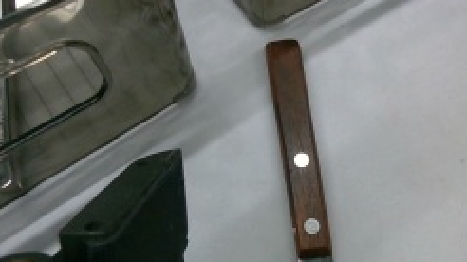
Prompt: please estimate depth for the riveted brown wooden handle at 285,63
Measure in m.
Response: Approximately 0.184 meters.

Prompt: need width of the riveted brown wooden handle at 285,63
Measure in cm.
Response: Approximately 1.4 centimeters.

